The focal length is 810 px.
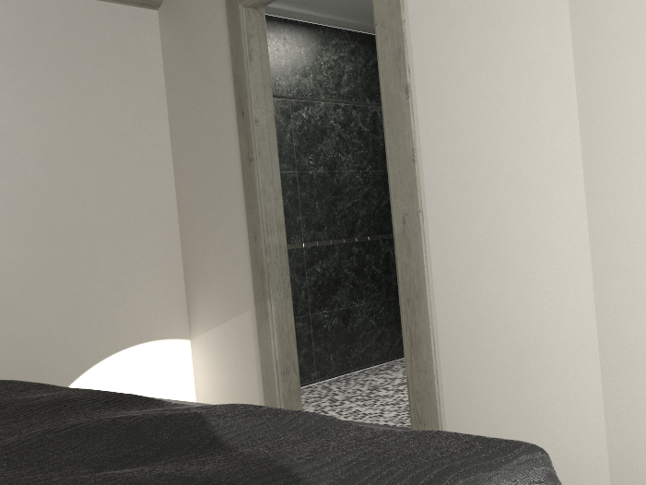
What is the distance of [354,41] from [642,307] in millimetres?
4513

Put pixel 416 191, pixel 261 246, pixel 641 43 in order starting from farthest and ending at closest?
pixel 261 246 → pixel 416 191 → pixel 641 43

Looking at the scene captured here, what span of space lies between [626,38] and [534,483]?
1.99 m

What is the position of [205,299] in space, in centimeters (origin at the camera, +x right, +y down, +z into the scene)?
(-74, 36, 520)

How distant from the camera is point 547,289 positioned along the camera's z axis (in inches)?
119

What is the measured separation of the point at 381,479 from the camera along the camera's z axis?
113 cm

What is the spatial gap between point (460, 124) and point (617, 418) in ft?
4.26

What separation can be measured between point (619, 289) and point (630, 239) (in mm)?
190

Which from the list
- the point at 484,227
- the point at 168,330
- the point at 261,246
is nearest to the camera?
the point at 484,227

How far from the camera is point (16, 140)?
4696mm

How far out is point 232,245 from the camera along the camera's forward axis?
4842 mm

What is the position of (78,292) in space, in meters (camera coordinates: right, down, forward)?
(-1.43, 0.30, 4.90)

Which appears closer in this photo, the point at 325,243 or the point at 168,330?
the point at 168,330

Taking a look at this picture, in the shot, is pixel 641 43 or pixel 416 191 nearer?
pixel 641 43

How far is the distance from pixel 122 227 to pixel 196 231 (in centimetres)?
45

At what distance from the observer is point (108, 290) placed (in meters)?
5.03

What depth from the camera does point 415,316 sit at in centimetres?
351

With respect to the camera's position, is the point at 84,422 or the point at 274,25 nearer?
the point at 84,422

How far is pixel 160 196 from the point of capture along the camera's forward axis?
5332 millimetres

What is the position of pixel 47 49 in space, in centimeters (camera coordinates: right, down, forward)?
(-159, -112, 486)

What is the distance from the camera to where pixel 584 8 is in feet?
9.26

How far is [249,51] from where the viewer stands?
4.51 m

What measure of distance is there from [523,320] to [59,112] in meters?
3.11
